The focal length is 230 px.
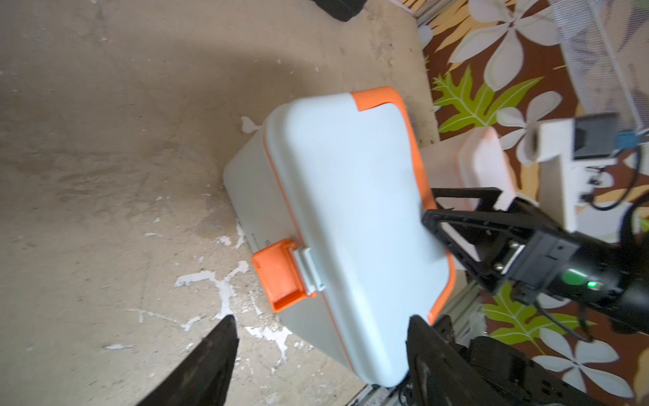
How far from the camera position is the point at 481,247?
8.12 inches

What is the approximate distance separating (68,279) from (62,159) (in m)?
0.091

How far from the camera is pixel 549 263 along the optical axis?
17.4 centimetres

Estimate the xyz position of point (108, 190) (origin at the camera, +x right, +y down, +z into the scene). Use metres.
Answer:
(-0.188, -0.008, 0.199)

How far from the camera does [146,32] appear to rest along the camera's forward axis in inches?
9.17

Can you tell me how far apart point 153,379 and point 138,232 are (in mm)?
122

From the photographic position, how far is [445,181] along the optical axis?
0.368 meters

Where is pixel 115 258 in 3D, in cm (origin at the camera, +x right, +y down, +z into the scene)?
(-18.0, 4.7, 19.6)

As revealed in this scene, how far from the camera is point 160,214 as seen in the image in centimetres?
22.0

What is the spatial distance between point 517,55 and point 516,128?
0.516 ft

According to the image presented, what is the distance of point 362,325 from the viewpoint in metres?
0.157

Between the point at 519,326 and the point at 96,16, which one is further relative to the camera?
the point at 519,326

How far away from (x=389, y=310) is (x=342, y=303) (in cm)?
4.1

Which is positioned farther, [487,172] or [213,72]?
[487,172]

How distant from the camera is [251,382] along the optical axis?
0.250 metres

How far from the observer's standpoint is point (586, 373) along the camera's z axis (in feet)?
1.630

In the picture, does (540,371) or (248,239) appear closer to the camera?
(248,239)

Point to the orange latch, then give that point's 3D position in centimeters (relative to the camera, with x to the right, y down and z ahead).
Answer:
(281,274), at (-3.1, 5.1, 16.8)
